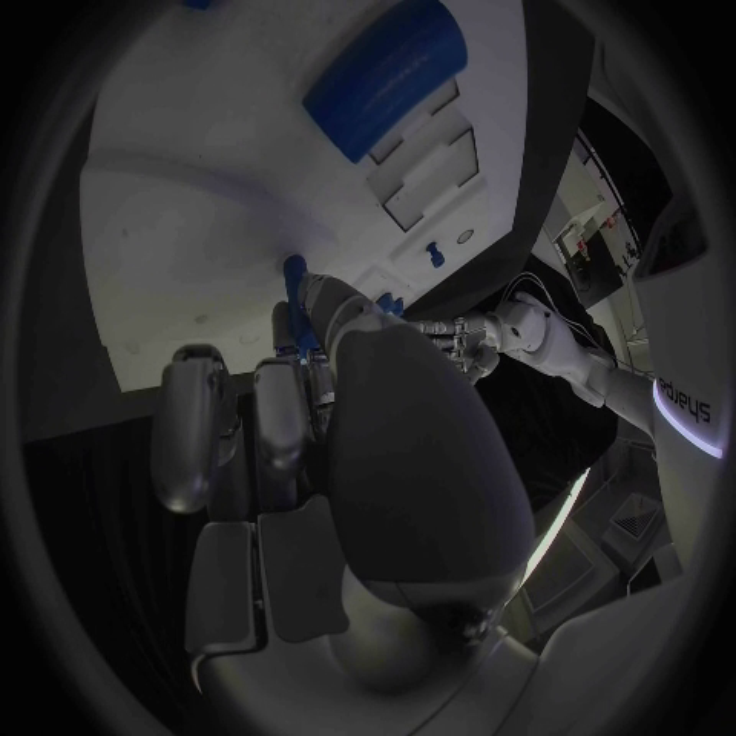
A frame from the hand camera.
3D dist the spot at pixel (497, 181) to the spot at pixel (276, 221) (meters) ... 0.202
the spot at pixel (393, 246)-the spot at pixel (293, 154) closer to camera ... spot at pixel (293, 154)
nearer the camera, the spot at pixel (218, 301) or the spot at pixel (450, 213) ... spot at pixel (218, 301)
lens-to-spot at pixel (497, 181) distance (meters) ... 0.144
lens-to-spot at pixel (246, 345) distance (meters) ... 0.211
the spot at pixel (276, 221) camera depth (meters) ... 0.096
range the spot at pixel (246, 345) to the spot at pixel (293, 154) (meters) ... 0.177
